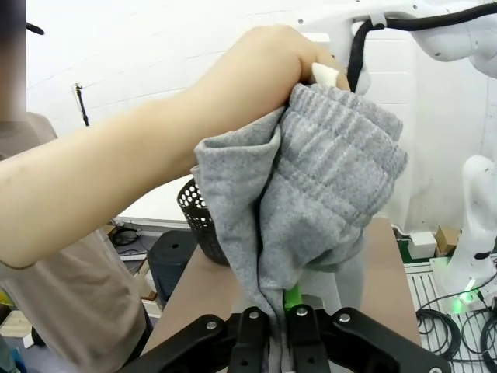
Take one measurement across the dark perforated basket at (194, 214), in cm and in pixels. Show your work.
Real span ~ 22.6 cm
Edge pixels: (184, 187), (220, 263)
Apparent span = sqrt((220 - 184)**2 + (263 - 187)**2) = 84 px
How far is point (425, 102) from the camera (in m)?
1.342
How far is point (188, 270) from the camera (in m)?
0.733
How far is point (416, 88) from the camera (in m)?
1.327
